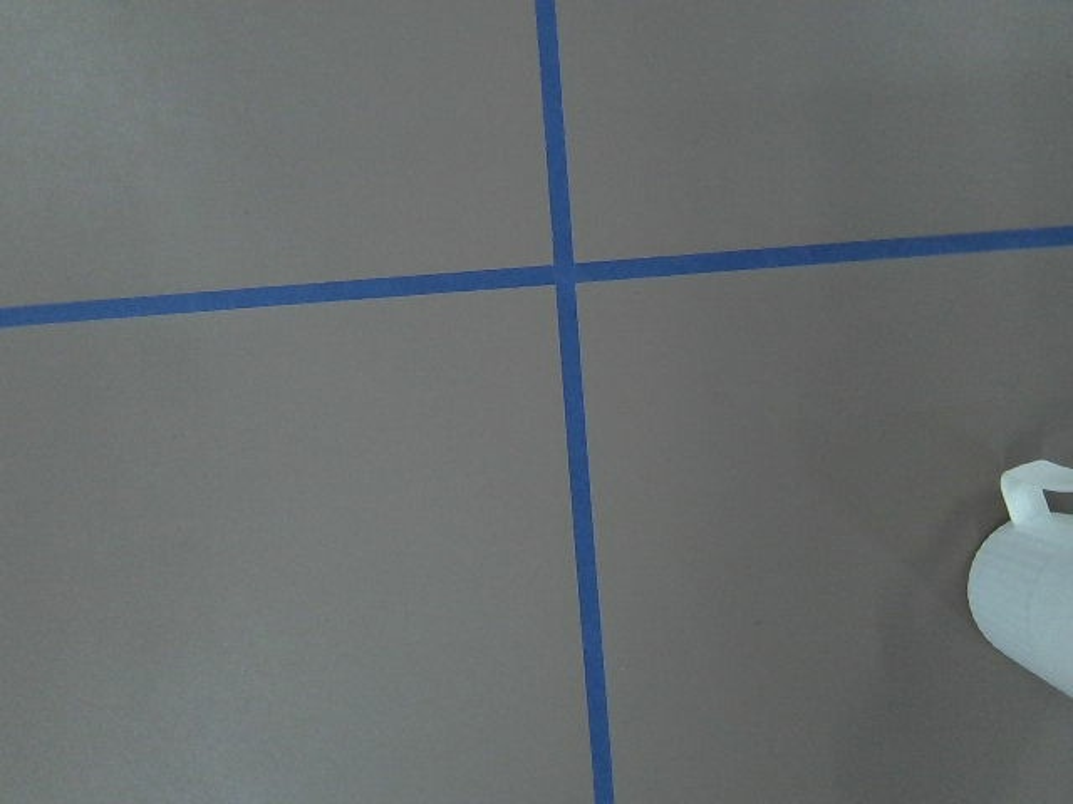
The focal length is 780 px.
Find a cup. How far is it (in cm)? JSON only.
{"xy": [1026, 588], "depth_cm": 34.5}
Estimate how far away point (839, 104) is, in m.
0.389
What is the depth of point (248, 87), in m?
0.394
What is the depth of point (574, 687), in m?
0.397
